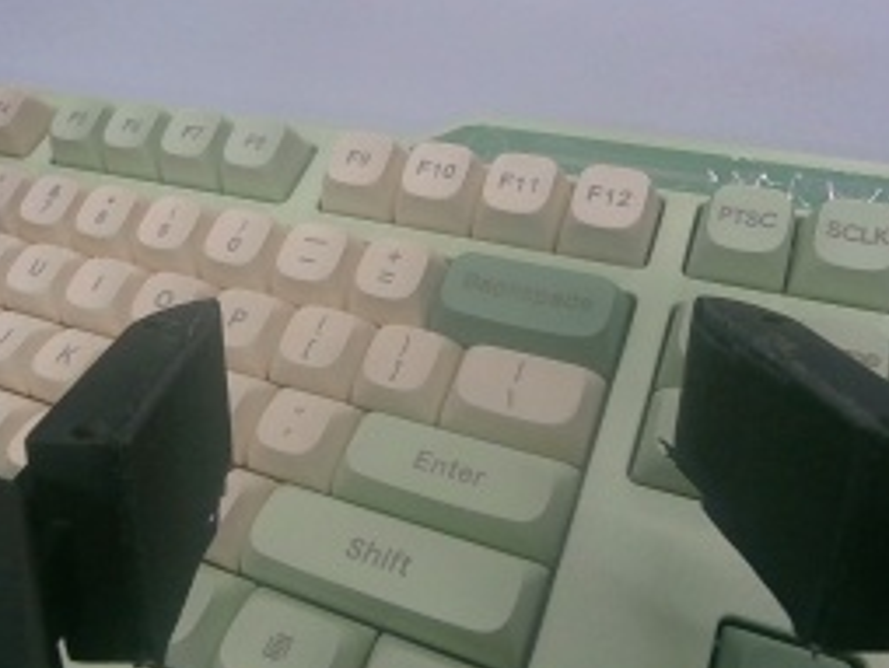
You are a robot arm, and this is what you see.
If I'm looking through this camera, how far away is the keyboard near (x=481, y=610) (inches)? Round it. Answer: 5 in
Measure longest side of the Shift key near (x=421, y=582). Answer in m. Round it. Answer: 0.05 m
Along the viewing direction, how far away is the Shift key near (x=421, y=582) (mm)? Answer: 121 mm
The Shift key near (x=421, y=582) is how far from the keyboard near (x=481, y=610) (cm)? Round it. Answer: 1 cm
